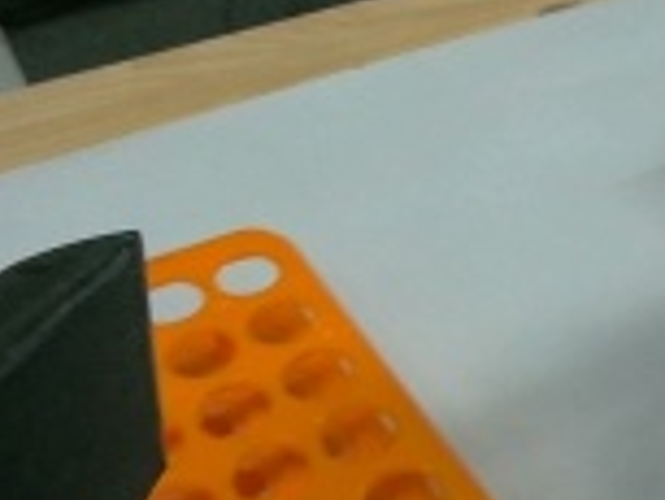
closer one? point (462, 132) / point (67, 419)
point (67, 419)

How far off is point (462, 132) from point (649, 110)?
8.9 cm

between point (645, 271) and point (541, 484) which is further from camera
point (645, 271)

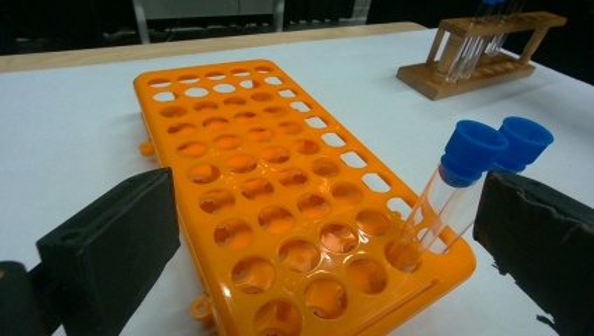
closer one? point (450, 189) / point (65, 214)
point (450, 189)

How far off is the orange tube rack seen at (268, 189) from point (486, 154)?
10.8 cm

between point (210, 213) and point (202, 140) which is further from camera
point (202, 140)

